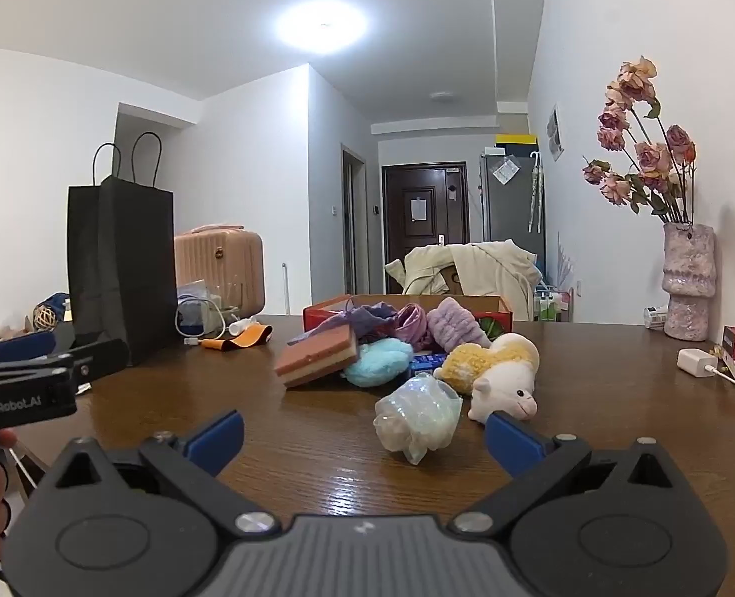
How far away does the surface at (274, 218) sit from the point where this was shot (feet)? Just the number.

10.5

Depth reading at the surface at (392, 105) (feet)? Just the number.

13.4

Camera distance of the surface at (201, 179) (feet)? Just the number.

11.2

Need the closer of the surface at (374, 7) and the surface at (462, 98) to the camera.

surface at (374, 7)

